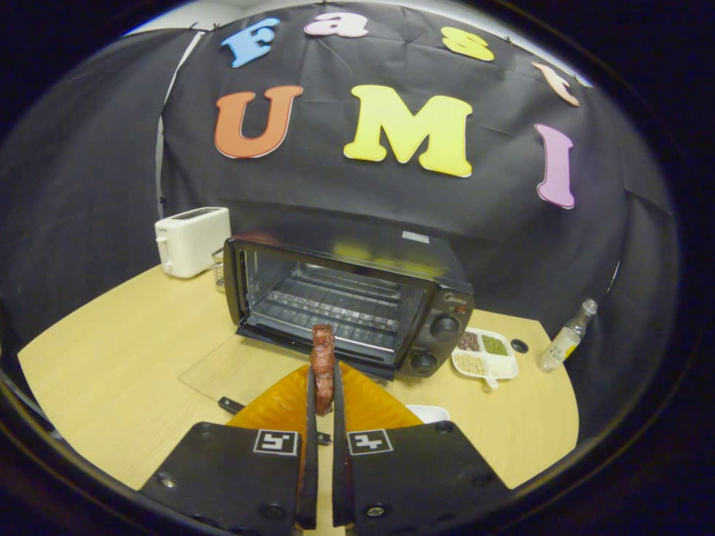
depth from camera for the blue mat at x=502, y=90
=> Not in frame.
Quick one: depth of the toaster oven at x=356, y=298?
=> 0.470m.
Need to know the nearer one: the small white dish at x=429, y=412 or the spot at pixel x=480, y=368.
=> The small white dish at x=429, y=412.
